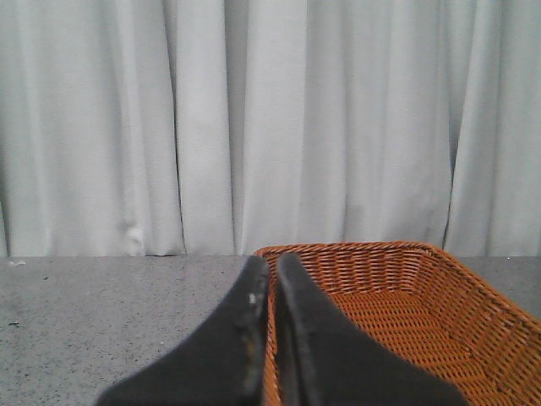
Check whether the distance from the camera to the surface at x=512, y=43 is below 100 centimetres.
yes

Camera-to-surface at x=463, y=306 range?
about 43.8 centimetres

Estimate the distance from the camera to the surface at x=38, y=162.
about 63.6 centimetres

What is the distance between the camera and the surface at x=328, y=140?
about 65.6 centimetres

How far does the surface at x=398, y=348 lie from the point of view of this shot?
about 41.5 centimetres

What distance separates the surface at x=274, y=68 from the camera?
about 61.2 centimetres

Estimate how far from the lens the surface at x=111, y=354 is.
about 42.3 centimetres

